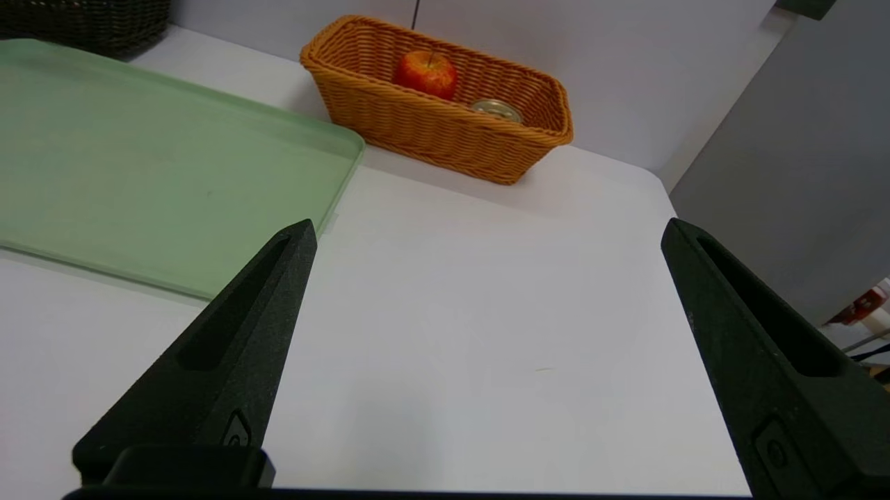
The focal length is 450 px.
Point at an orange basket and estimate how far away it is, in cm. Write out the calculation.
Pixel: (427, 127)
Opposite edges: (300, 58), (567, 143)
Size in the image = sqrt((567 - 300)^2 + (143 - 58)^2) = 280 px
True size: about 27.8 cm
Distance = focal length * true size / size in the image = 450 * 27.8 / 280 = 44.7 cm
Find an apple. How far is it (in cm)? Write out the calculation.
Pixel: (425, 70)
Opposite edges: (399, 63), (457, 81)
Size in the image = sqrt((457 - 399)^2 + (81 - 63)^2) = 61 px
True size: about 7.0 cm
Distance = focal length * true size / size in the image = 450 * 7.0 / 61 = 51.6 cm
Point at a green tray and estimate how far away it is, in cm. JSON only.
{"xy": [162, 171], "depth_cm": 39.8}
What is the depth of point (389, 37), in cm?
58.2
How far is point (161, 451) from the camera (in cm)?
5.7
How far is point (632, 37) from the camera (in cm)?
56.6
